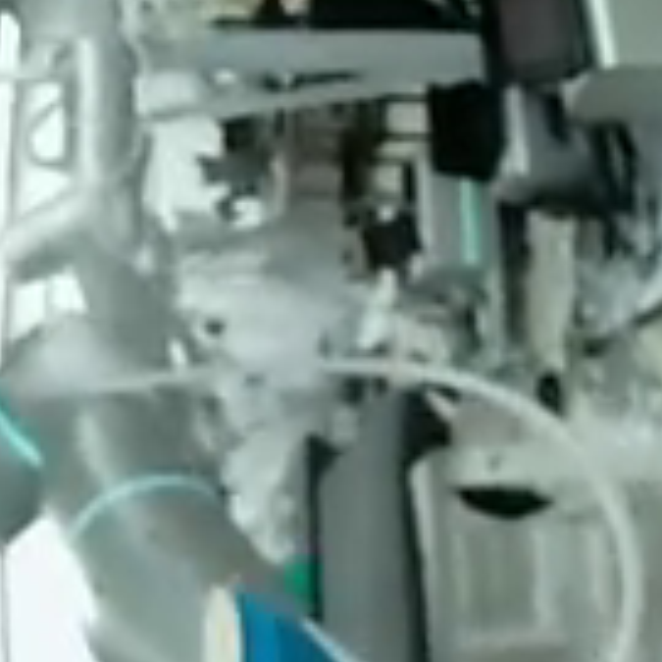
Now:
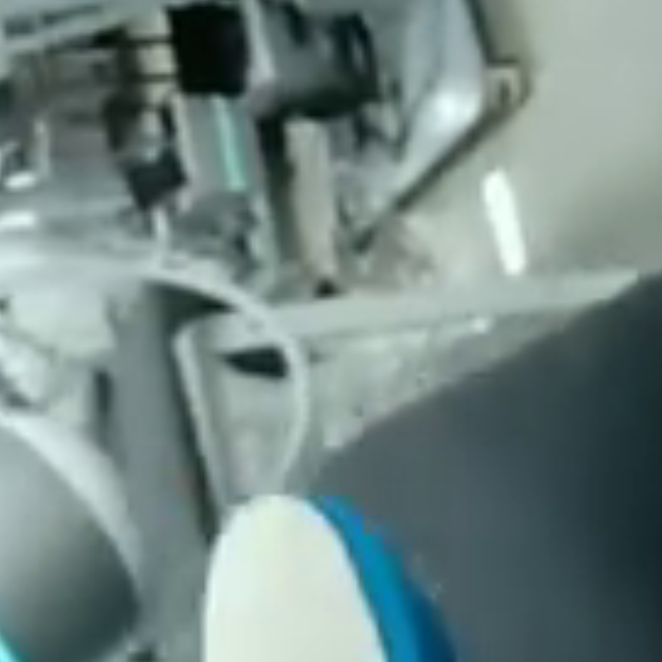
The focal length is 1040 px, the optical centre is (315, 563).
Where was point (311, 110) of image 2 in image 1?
[560, 206]
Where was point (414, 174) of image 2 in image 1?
[659, 295]
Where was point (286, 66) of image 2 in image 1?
[541, 160]
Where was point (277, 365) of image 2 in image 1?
[510, 505]
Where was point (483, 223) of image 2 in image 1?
out of view
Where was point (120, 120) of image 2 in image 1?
[357, 164]
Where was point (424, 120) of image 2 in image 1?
out of view
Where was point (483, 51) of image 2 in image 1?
out of view
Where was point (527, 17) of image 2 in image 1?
out of view
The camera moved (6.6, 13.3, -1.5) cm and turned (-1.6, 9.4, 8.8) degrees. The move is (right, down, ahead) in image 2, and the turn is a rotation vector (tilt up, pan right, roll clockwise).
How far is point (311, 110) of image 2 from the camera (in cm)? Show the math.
Match in image 1: (560, 206)
Lens distortion: too large to triangulate
Estimated depth: about 223.7 cm
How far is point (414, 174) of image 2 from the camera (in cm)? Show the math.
Match in image 1: (659, 295)
Lens distortion: too large to triangulate
Estimated depth: about 200.4 cm
